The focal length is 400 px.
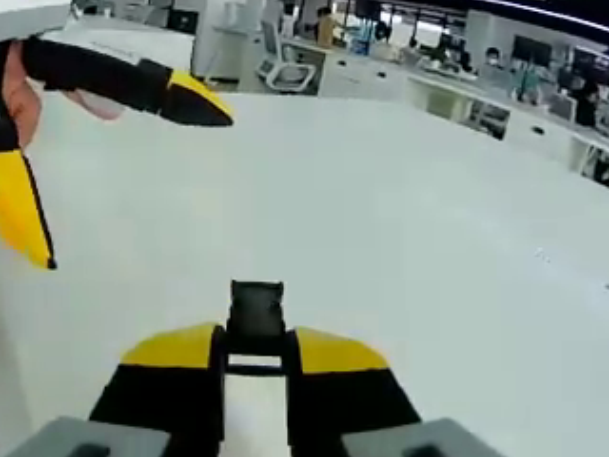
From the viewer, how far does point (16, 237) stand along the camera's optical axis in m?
0.109

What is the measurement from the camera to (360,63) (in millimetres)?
2784

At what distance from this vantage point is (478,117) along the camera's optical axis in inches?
126.39

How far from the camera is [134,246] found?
235 millimetres

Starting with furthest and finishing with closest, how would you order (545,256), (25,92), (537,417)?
(545,256)
(25,92)
(537,417)

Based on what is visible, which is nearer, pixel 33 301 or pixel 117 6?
pixel 33 301

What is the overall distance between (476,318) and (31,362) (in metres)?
0.246

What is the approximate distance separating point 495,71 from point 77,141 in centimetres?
393.1

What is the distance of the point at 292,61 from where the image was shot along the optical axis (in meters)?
3.281

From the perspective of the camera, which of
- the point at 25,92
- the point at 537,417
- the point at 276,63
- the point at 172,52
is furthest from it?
the point at 276,63

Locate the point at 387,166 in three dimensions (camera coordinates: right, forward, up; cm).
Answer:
(10.3, 48.3, 7.4)

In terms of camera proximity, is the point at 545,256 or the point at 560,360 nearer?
the point at 560,360

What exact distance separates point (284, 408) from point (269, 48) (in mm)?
3698

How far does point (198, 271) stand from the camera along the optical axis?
0.231 m

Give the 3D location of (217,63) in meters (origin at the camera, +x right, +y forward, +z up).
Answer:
(-1.029, 4.438, 1.973)

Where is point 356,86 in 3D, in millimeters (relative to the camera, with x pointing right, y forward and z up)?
(407, 2835, 1042)

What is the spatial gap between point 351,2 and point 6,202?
5634 mm

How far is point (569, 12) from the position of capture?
12.948 feet

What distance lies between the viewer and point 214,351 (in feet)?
0.332

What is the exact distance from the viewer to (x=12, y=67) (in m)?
0.176

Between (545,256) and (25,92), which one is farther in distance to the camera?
(545,256)

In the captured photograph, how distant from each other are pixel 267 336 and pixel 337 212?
22.1cm

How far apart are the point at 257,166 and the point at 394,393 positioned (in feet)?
1.120
